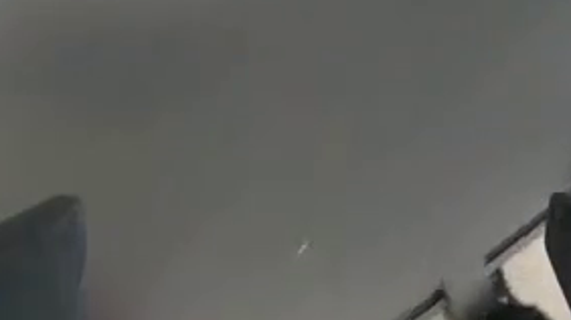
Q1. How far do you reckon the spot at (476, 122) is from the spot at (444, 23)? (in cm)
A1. 5.8 cm

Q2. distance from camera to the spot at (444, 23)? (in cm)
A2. 32.4 cm

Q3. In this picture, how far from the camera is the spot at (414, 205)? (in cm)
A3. 35.0 cm

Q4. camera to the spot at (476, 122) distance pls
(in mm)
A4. 348 mm

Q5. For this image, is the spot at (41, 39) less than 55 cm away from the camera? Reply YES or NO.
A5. YES

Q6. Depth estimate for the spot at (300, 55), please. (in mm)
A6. 304 mm

